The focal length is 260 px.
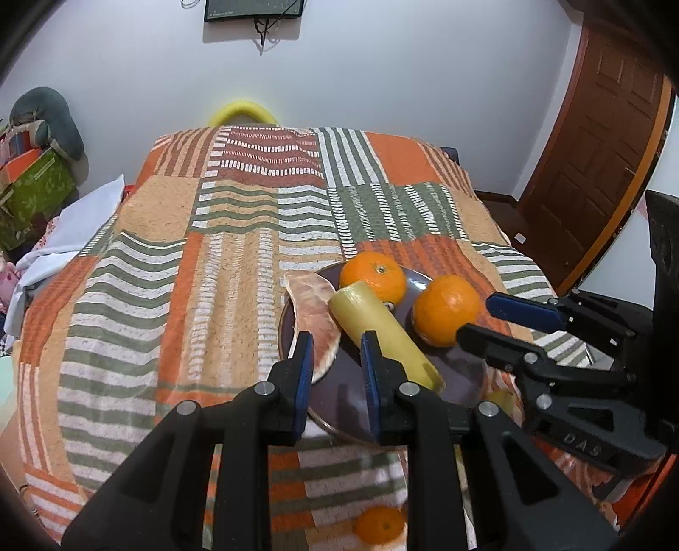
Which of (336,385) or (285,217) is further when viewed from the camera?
(285,217)

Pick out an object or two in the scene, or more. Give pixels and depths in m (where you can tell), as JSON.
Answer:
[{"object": "small orange", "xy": [380, 526]}, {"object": "wooden door", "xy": [594, 161]}, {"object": "pink pomelo wedge", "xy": [314, 314], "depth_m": 0.203}, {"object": "dark round plate", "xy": [461, 373], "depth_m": 0.212}]

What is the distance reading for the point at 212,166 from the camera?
0.341 metres

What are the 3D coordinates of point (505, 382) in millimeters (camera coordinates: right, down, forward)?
(171, 114, 215)

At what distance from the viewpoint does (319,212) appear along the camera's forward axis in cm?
34.6

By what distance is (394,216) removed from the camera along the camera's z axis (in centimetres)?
37.0

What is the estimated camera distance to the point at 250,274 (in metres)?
0.255

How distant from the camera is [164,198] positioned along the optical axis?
0.289 meters

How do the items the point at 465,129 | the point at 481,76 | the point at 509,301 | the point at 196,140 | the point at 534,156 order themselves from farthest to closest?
the point at 534,156 → the point at 465,129 → the point at 481,76 → the point at 196,140 → the point at 509,301

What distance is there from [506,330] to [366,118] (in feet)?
4.020

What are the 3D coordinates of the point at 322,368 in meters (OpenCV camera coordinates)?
(-0.013, 0.069, 0.181)

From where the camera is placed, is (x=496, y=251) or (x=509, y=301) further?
(x=496, y=251)

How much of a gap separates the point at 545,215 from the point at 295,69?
6.347 feet

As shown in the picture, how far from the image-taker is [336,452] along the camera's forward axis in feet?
0.527

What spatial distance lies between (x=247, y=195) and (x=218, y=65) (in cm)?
95.3

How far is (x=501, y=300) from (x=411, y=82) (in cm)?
133.5

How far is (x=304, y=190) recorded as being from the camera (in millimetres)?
368

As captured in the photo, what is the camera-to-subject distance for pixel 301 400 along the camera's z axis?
78 millimetres
